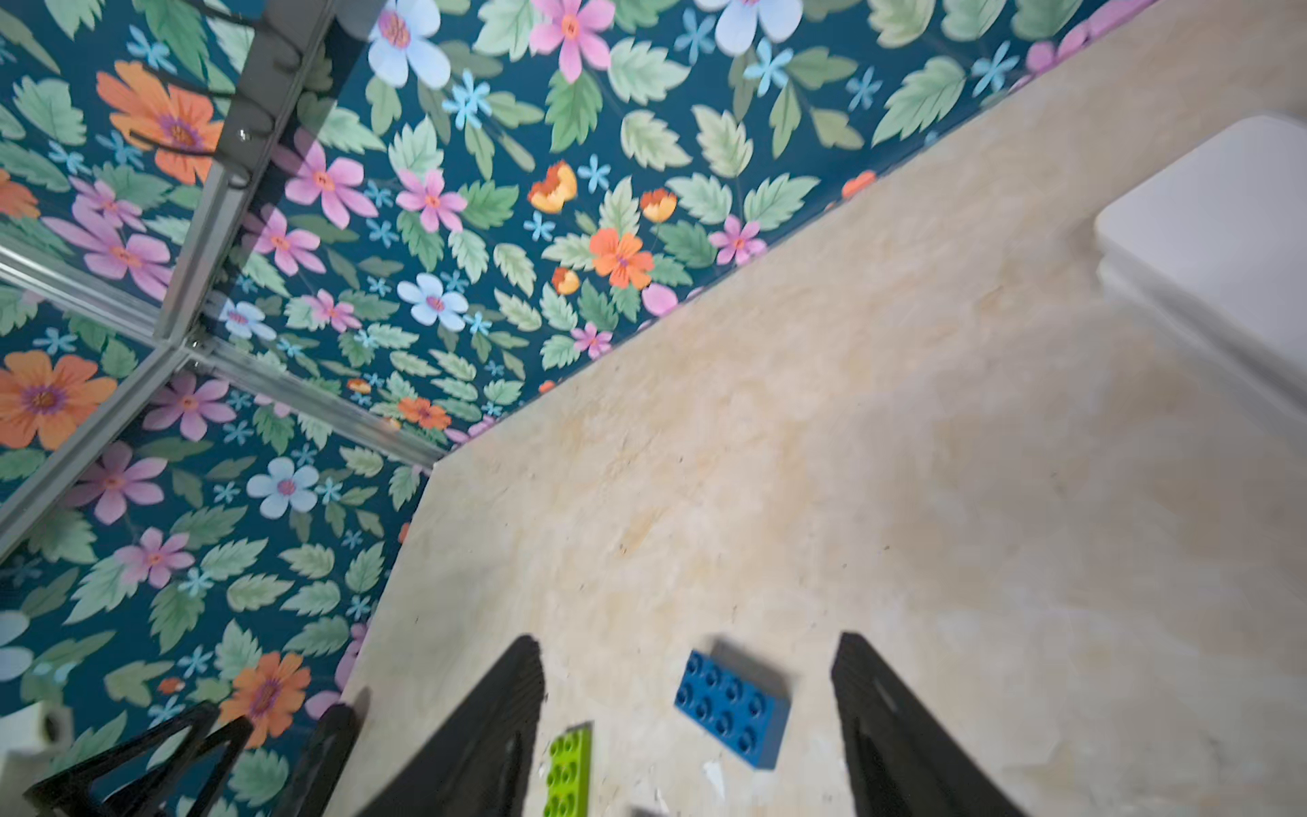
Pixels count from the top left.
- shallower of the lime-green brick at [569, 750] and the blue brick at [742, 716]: The blue brick.
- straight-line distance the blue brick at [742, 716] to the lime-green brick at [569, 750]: 15 centimetres.
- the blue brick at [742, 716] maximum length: 6 centimetres.
